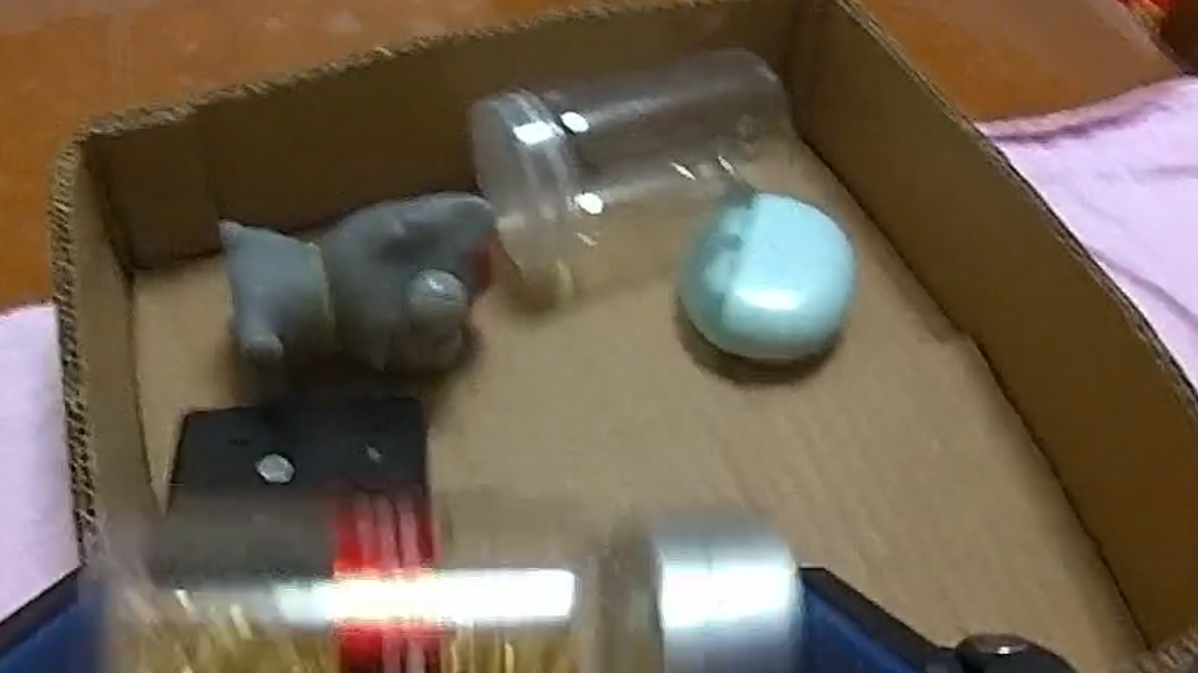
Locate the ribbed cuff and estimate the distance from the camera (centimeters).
This photo doesn't show any ribbed cuff.
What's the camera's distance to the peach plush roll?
I can't find the peach plush roll in this picture.
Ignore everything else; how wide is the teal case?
5.0 centimetres
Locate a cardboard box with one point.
1061,272
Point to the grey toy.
351,287
